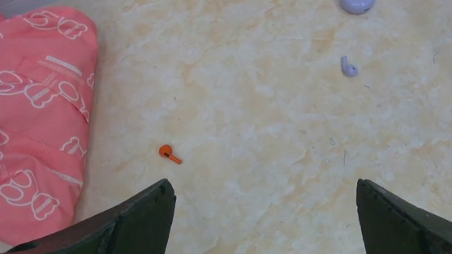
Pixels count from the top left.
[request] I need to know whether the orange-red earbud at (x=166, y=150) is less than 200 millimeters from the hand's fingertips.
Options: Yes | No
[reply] No
